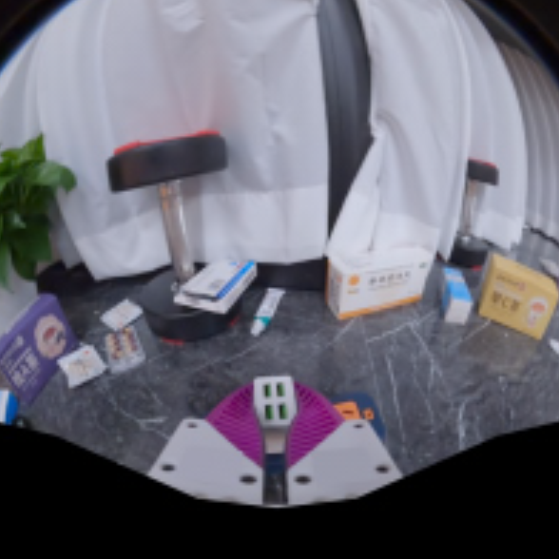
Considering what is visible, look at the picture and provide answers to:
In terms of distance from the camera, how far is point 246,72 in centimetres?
22.4

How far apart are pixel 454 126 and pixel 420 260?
251 millimetres

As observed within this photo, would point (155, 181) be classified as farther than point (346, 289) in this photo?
No

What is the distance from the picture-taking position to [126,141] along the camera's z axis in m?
0.292

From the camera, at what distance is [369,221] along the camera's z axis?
0.369 meters

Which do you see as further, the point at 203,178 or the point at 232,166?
the point at 203,178

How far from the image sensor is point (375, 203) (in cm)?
36.2

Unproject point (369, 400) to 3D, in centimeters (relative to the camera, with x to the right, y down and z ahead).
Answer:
(8.4, 11.2, 20.1)

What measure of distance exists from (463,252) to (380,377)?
43.9 centimetres

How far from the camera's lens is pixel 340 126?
31.1cm

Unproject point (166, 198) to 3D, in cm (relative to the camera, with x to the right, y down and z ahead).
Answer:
(-14.7, -10.7, 29.1)

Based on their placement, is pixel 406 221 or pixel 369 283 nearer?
pixel 369 283

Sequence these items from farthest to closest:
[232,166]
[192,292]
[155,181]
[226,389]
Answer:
[232,166], [192,292], [226,389], [155,181]

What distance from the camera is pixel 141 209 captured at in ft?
1.253

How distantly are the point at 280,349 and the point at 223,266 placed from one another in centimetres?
14.5

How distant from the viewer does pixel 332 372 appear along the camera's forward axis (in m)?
0.275

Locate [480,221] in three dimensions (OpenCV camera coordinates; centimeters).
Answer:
(59.6, -17.4, 53.8)

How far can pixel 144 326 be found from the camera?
14.06 inches

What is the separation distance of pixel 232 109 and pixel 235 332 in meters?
0.307

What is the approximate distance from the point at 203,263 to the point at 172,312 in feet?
0.413

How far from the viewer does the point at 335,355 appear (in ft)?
0.986

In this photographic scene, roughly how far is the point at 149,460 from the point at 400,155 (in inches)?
20.12

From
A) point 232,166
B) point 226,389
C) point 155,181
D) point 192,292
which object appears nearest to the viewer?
point 155,181
